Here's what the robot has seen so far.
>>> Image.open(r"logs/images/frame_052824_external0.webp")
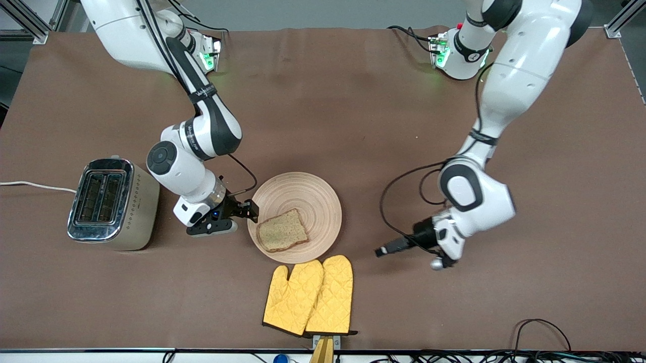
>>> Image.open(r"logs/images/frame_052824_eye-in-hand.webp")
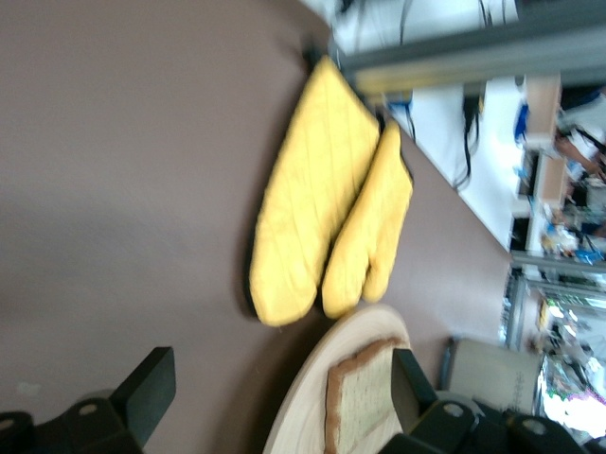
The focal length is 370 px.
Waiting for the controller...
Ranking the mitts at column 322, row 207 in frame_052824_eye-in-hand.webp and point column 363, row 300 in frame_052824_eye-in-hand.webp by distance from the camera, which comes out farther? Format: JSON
{"value": "point column 363, row 300 in frame_052824_eye-in-hand.webp"}
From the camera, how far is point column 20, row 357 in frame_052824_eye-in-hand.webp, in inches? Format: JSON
{"value_in": 7.2}
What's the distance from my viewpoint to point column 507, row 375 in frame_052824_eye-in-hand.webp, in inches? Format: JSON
{"value_in": 28.2}
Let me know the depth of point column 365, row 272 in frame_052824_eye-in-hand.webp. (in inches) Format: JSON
{"value_in": 16.2}
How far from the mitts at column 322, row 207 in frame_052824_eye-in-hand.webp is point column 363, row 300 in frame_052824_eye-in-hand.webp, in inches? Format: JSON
{"value_in": 6.6}
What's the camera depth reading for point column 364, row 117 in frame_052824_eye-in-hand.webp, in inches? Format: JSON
{"value_in": 14.6}
